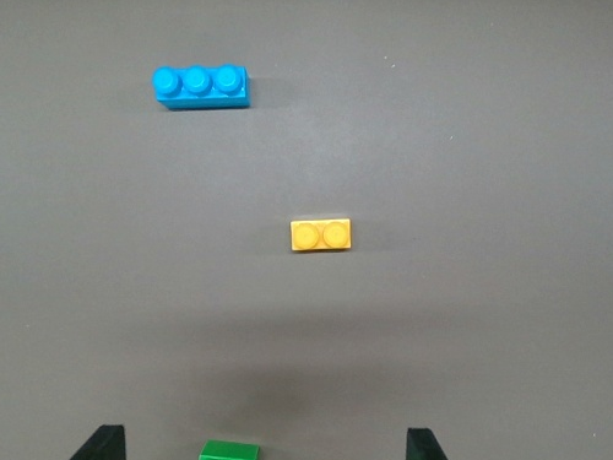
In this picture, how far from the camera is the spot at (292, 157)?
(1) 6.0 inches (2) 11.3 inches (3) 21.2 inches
3
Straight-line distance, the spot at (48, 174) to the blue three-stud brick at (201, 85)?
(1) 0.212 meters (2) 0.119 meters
1
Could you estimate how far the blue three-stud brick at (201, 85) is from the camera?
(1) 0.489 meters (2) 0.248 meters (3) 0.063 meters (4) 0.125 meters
1
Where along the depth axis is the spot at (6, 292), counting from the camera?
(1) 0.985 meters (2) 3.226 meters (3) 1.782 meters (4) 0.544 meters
4
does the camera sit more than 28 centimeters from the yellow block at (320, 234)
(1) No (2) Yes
2
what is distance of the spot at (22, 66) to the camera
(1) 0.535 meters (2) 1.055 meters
1
